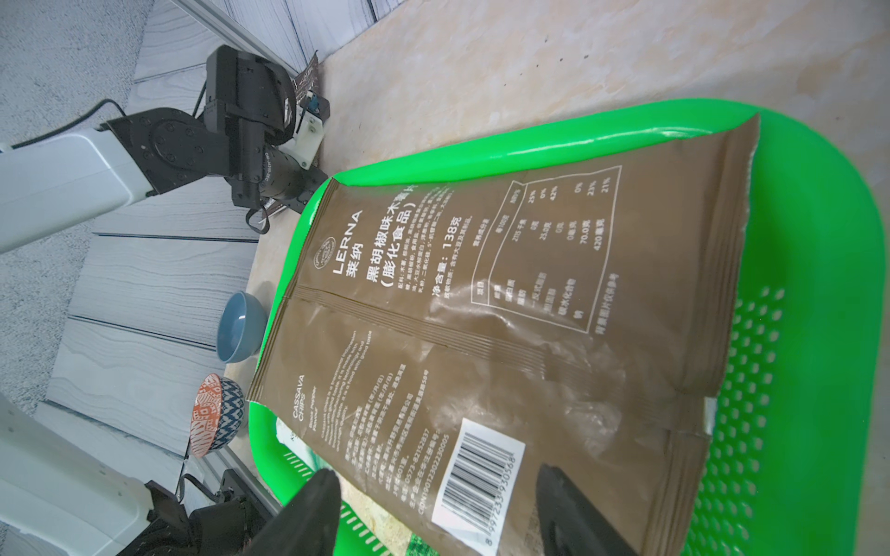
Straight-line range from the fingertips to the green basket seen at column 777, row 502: 10.6 centimetres.
